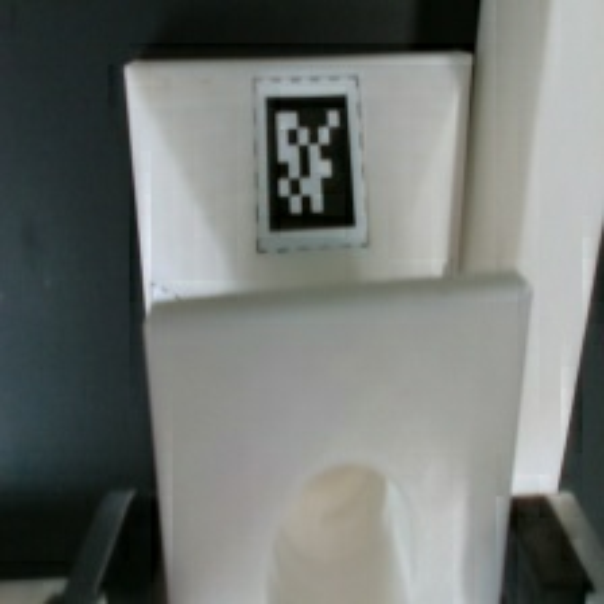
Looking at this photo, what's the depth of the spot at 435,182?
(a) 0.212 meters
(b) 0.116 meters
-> b
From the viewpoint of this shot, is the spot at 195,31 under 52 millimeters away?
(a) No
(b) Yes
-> a
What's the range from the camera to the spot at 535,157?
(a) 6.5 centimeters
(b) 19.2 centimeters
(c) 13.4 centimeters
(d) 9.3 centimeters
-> d
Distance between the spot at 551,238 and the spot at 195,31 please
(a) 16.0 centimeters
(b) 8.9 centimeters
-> b
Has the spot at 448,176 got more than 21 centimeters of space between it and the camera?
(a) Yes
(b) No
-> b
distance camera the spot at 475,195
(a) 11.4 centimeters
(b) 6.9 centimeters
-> a
